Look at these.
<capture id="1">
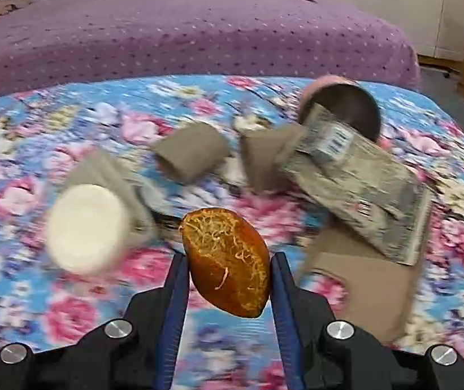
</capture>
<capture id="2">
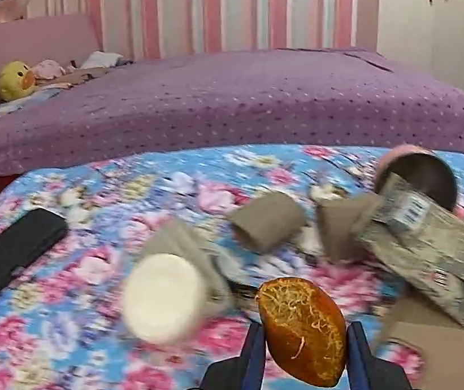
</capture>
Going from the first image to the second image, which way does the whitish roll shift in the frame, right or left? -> Right.
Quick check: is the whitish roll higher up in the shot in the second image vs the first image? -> No.
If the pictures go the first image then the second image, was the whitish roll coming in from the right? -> No.
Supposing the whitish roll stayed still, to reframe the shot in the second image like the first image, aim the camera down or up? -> Down.
